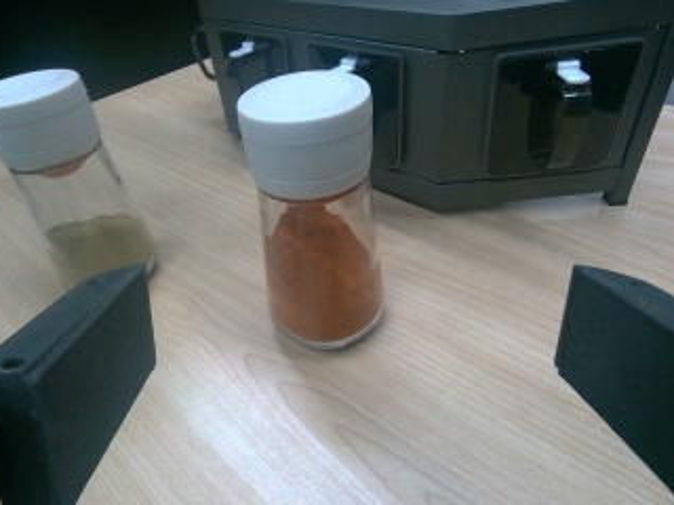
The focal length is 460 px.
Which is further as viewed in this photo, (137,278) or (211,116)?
(211,116)

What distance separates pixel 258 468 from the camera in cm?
21.4

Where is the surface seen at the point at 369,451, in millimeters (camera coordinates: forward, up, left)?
(218, -94, -15)

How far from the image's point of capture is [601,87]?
29.2cm

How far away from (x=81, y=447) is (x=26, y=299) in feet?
1.03

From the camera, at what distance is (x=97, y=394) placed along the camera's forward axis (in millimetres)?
72

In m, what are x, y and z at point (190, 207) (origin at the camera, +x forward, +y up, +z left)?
(0.399, 0.040, 0.129)

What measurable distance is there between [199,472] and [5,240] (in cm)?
30.1

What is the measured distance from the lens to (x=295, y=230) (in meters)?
0.22

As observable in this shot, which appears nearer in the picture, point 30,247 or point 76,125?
point 76,125

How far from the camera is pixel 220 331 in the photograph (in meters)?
0.28

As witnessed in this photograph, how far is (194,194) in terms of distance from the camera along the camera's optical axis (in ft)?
1.36

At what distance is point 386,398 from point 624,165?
23.9 centimetres

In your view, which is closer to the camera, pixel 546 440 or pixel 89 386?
pixel 89 386

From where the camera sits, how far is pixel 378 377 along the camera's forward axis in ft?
0.82

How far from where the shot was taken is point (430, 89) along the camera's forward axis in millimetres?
298

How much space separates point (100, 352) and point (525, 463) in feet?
0.65
